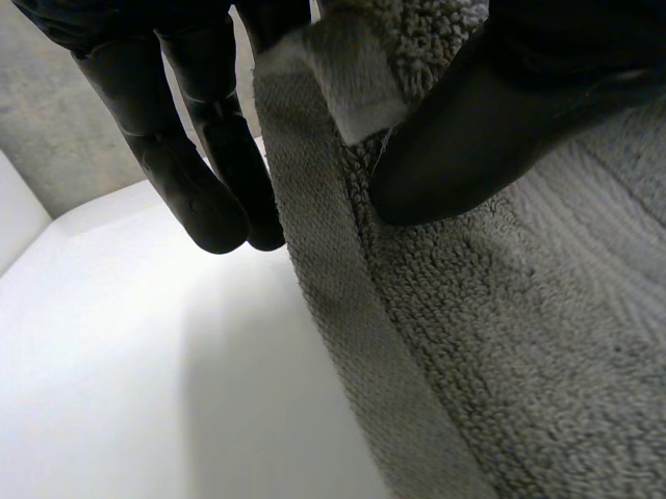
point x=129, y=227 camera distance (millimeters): 406
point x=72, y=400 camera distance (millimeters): 195
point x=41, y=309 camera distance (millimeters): 305
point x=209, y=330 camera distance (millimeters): 207
